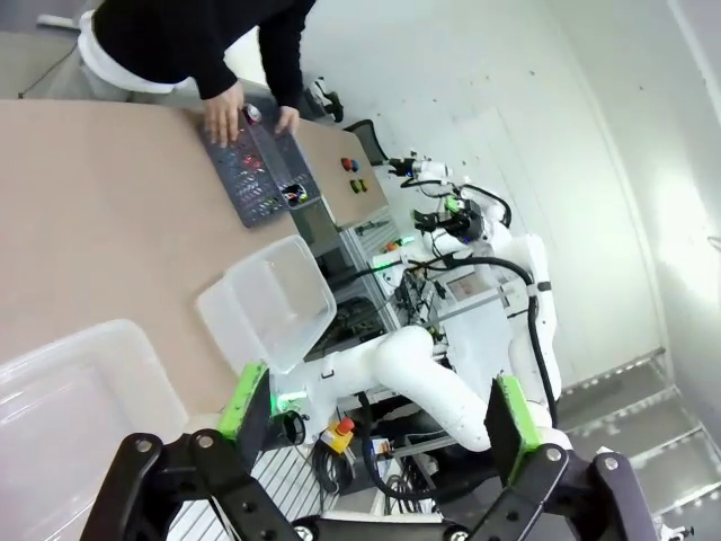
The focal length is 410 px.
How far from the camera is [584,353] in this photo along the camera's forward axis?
3.57 metres

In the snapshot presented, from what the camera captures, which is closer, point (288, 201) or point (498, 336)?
point (288, 201)

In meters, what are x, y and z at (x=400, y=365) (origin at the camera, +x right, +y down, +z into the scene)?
(0.084, 0.188, 0.848)

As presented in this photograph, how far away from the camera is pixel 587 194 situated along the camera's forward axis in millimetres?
3178

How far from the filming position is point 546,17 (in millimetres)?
2829

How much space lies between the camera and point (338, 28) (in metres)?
3.35

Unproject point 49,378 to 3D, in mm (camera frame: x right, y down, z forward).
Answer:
(-386, 126, 390)

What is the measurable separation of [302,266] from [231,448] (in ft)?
3.28

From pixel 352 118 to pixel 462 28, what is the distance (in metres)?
1.33

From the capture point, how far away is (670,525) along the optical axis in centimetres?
180.6

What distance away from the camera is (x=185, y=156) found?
0.80 m

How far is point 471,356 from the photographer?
2.06 meters

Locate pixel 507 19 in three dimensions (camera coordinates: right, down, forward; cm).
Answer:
(129.5, -226.1, 294.4)

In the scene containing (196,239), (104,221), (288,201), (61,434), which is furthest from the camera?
(288,201)

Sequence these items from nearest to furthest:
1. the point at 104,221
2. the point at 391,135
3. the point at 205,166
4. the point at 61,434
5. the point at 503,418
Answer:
the point at 503,418, the point at 61,434, the point at 104,221, the point at 205,166, the point at 391,135

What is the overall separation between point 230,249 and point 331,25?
134.55 inches

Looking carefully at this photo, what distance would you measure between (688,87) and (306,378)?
2.51 metres

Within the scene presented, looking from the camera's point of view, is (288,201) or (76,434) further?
(288,201)

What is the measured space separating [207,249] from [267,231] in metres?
0.25

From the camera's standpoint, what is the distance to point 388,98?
11.324ft

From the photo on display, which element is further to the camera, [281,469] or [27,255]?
[281,469]

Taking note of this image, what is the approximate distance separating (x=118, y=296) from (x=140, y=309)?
0.04 m

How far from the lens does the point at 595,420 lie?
3.16m
